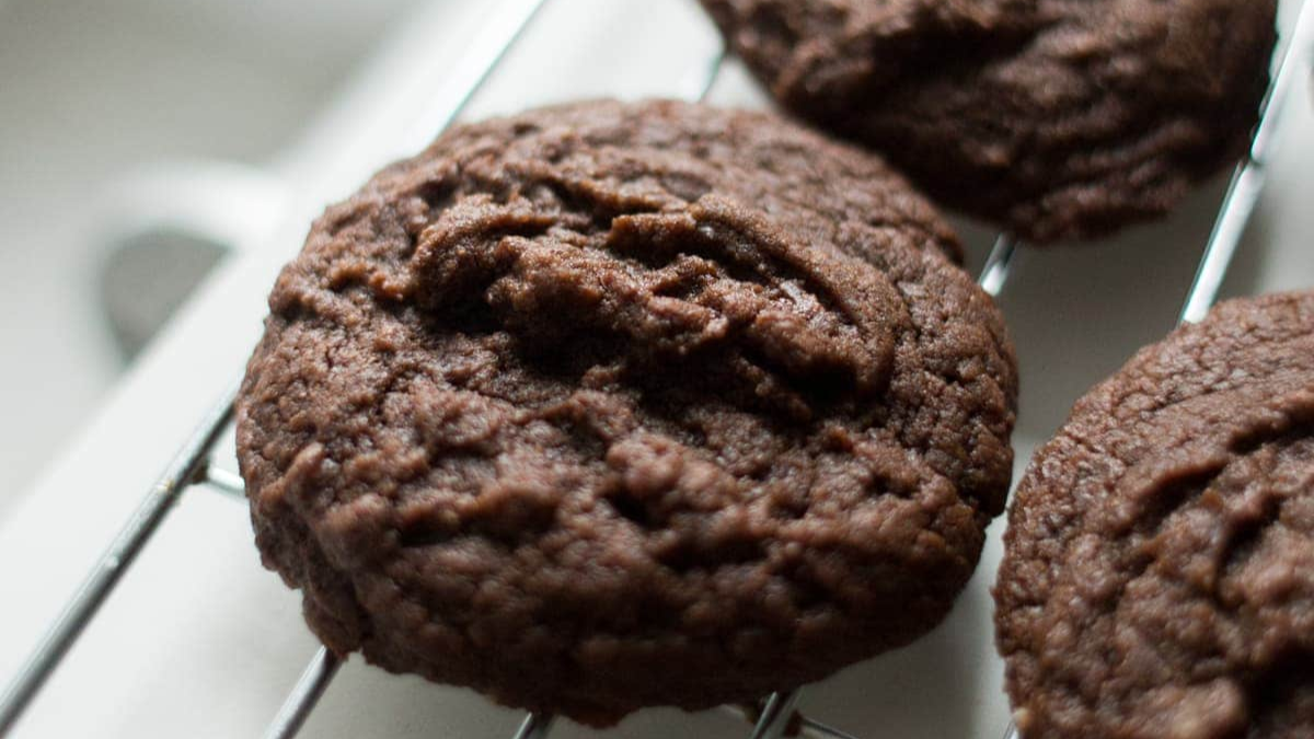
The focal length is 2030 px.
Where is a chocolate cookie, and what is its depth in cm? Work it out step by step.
Pixel: (626, 413)
Opposite edges: (238, 429), (1011, 392)
Size in the image = √((1011 - 238)² + (429 - 392)²) = 774 px
True size ≈ 7.2 cm
Depth = focal length × true size / size in the image = 2030 × 7.2 / 774 = 18.9 cm
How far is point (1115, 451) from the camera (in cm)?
18.6
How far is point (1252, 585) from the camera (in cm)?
16.9
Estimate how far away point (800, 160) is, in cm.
21.2
